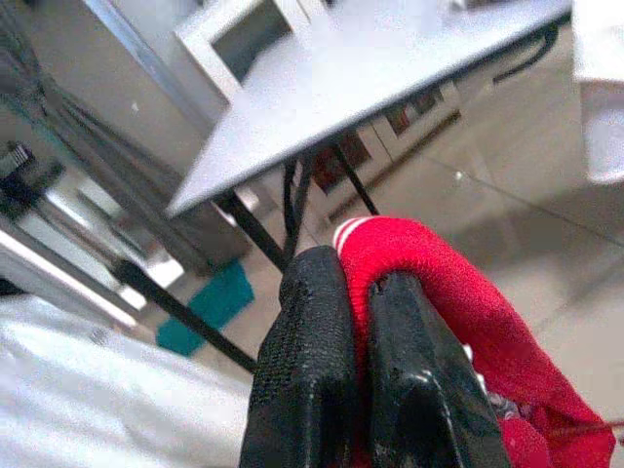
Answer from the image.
### Tell me the distance from the camera to point (440, 331). Tell me briefly.
From the lens, point (440, 331) is about 6.5 cm away.

### Which one is farther, camera-wise: point (355, 321) or point (193, 47)? Use a full sentence.
Comparing point (355, 321) with point (193, 47), the object at greater depth is point (193, 47).

### How far do you reckon point (332, 310) is from point (440, 331)? Use a full sentence.
Measured in 3D, the distance from point (332, 310) to point (440, 331) is 1.8 cm.

### At what distance from the camera does point (289, 135) appear? Tell me briefly.
The camera sees point (289, 135) at a depth of 56.1 cm.

### Checking: how far is point (521, 343) from my camera right now? Tell me briefly.
Point (521, 343) sits 9.7 cm from the camera.

### Work out how far point (563, 332) is from point (289, 135). Use a full sentence.
In the real scene, point (563, 332) and point (289, 135) are separated by 74.1 cm, point to point.

### Where along the depth axis is point (563, 332), counting from the camera? Tell me briefly.
The scene depth at point (563, 332) is 85.5 cm.

### Compute the depth of point (332, 310) in camera coordinates. Use a full sentence.
The estimated depth of point (332, 310) from the camera is 6.7 cm.

